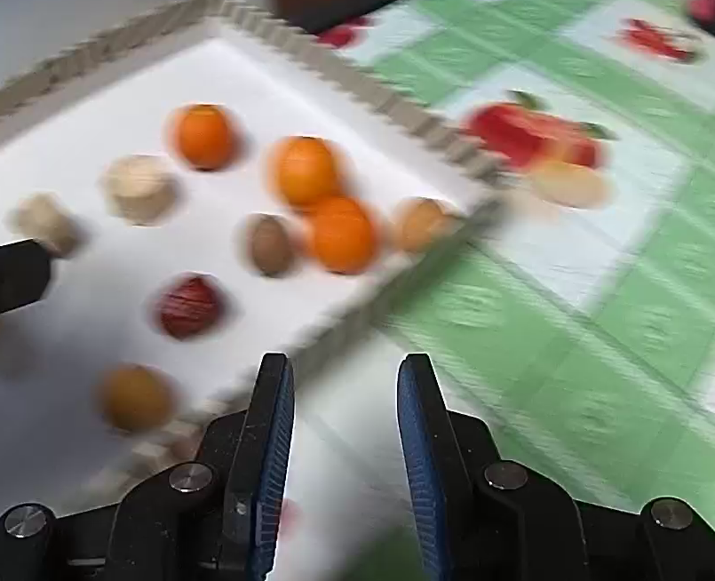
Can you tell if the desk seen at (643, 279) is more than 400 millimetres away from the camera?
no
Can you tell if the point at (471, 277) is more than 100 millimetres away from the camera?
yes
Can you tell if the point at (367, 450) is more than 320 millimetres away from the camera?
no
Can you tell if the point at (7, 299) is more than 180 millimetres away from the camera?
no
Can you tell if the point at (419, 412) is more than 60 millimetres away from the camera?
yes
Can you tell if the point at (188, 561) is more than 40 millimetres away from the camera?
yes
